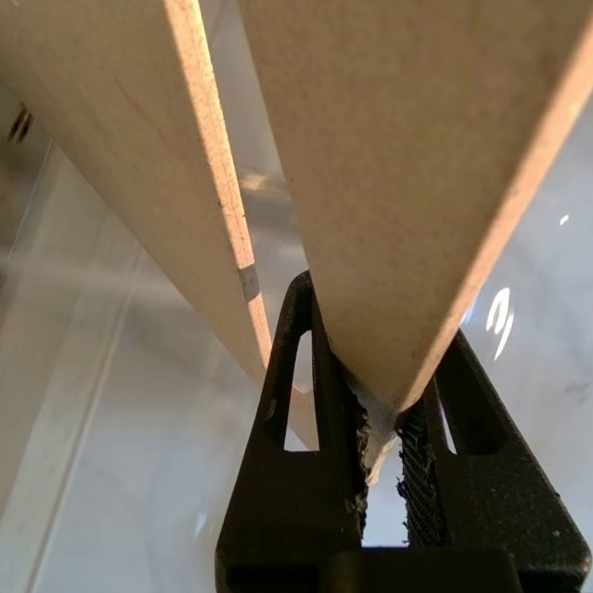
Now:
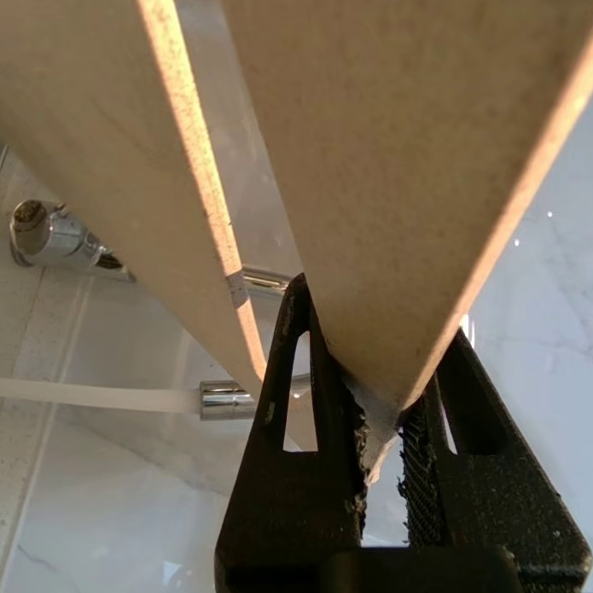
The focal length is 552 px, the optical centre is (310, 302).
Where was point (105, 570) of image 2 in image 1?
[165, 487]
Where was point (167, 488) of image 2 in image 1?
[230, 411]
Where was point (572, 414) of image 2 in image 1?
out of view
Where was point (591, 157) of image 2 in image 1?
out of view
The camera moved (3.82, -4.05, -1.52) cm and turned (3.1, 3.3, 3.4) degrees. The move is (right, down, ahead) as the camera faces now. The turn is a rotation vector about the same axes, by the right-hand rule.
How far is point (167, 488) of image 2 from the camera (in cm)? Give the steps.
Match in image 1: (230, 411)
Lens distortion: small
With the camera's turn undone = (230, 411) rotated by (-3.1, -3.3, -3.4) degrees = (204, 449)
Shift in y = 449 - 488 = -39 px
Pixels from centre = 449 - 302 = 147 px
Depth = (focal length * move down - pixels from centre * move ahead) / shift = (552 * (-4.05) - 147 * (-1.52)) / (-39) = (-2235.6 - (-223.44)) / (-39) = -2012.16 / (-39) = 51.6 cm
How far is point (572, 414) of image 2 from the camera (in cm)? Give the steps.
Match in image 1: out of view, so can't triangulate
Estimated depth ≈ 51.6 cm
